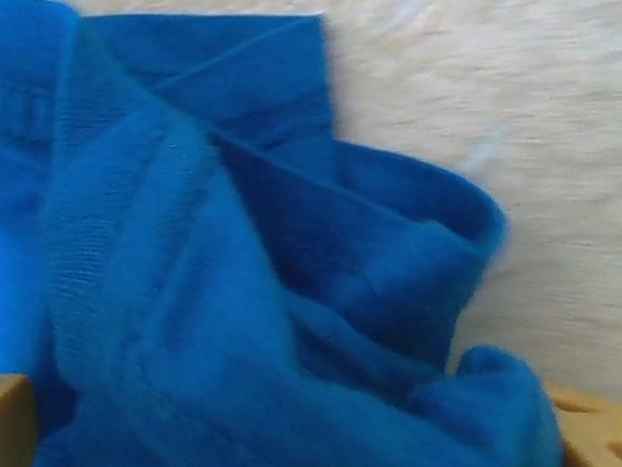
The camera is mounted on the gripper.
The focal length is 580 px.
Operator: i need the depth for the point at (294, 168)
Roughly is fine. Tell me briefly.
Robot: 4 inches or so.
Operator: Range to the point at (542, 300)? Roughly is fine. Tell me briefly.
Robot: 4 inches or so.
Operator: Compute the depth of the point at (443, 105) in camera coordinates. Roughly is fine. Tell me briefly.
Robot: The depth is 4 inches.
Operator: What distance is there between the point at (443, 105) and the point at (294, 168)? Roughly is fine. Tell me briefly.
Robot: 1 inch
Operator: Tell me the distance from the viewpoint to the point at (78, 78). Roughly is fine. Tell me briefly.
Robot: The depth is 3 inches.
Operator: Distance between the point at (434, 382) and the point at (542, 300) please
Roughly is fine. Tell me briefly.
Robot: About 1 inch apart.
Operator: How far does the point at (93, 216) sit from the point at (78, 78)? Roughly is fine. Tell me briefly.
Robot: 1 inch or so.
